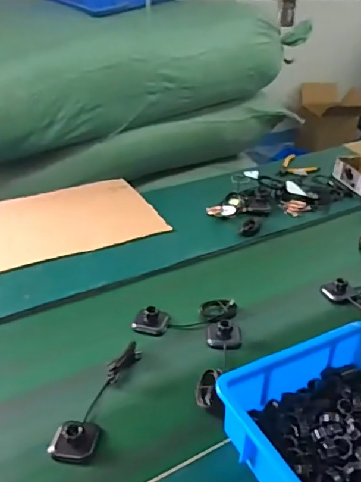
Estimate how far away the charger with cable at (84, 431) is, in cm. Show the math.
Edges: (131, 341), (69, 464)
Physical size ~ 20.0 cm
Apparent size = sqrt((131 - 69)**2 + (464 - 341)**2) = 138 px
Focal length ~ 470 px
Distance from the camera = focal length * physical size / apparent size = 470 * 20.0 / 138 = 68.1 cm
